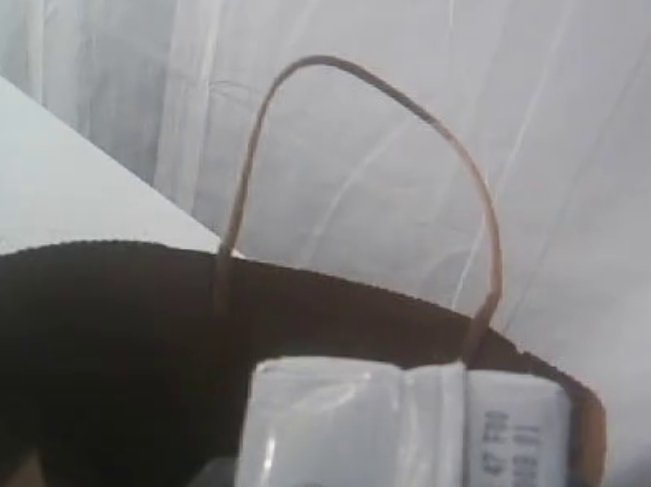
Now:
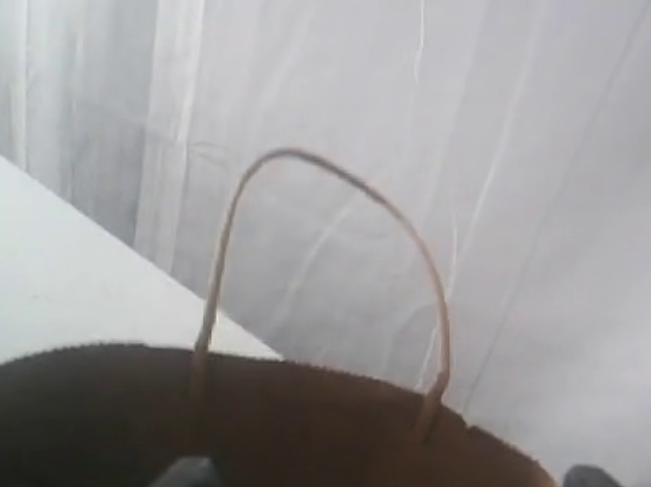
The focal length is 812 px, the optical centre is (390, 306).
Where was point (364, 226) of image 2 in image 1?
[392, 171]
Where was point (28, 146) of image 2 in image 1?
[45, 82]
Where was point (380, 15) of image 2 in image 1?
out of view
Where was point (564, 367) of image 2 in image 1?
[596, 321]
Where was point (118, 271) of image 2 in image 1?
[138, 210]
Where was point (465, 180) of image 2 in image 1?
[500, 123]
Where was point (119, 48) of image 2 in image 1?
out of view
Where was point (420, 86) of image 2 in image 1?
[457, 22]
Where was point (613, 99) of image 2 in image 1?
out of view
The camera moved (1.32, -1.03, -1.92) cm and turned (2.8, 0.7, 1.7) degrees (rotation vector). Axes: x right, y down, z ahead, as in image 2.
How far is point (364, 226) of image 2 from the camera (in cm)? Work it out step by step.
Same point in image 1: (392, 171)
Lens distortion: small
Without the rotation = (392, 171) rotated by (-2.8, -0.7, -1.7) degrees = (379, 212)
Parallax in x = 379 - 364 = 15 px
Pixels from centre = 379 - 390 = -11 px
Depth = (focal length * move right - pixels from centre * move ahead) / parallax = (812 * 1.32 - (-11) * (-1.92)) / 15 = (1071.84 - 21.12) / 15 = 1050.72 / 15 = 70.0 cm
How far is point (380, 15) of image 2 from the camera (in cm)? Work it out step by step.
Same point in image 1: out of view, so can't triangulate
Estimated depth ≈ 64.8 cm
